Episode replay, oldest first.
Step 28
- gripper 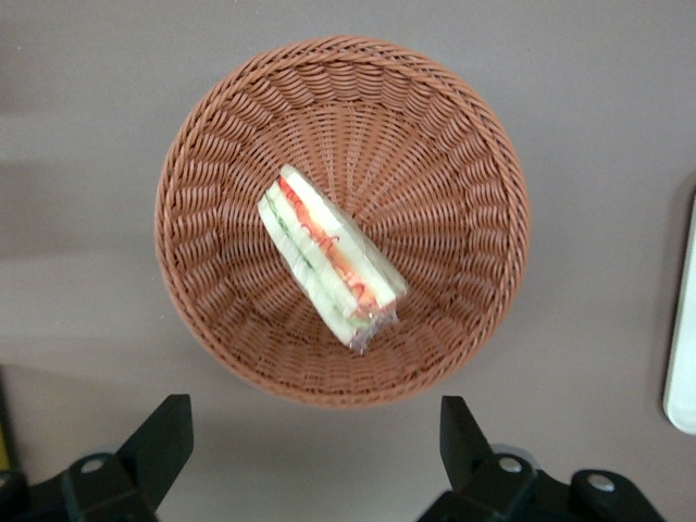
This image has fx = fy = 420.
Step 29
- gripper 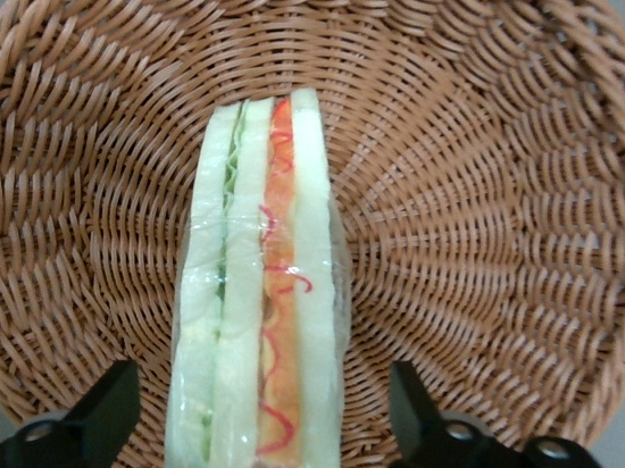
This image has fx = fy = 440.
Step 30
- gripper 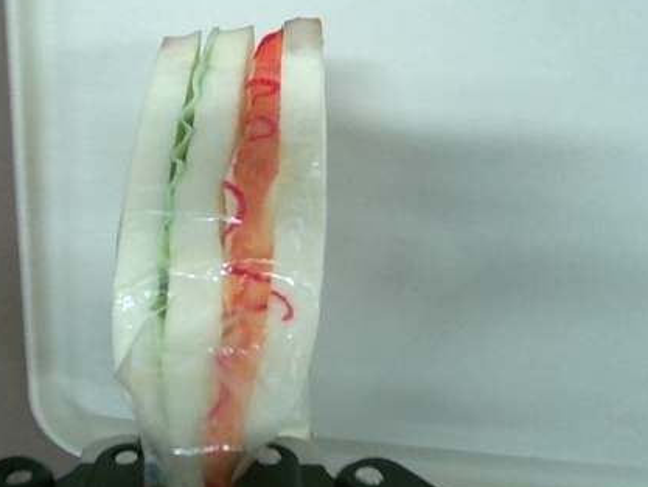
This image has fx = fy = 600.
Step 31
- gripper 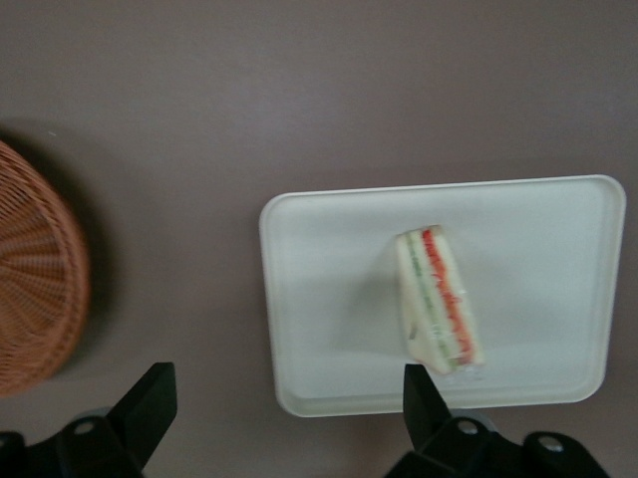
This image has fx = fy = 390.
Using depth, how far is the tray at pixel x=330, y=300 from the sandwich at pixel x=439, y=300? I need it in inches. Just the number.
4.7

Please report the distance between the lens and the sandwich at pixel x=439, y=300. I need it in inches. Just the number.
14.4

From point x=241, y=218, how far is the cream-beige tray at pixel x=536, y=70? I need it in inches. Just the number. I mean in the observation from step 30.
6.0

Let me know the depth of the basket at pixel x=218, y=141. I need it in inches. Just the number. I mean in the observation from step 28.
13.0

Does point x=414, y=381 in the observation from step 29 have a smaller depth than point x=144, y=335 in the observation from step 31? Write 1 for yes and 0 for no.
1

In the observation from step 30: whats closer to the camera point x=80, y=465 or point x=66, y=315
point x=80, y=465

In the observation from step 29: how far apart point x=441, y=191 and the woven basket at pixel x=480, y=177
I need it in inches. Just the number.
0.7

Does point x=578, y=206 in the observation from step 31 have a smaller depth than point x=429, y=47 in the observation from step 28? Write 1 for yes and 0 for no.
0

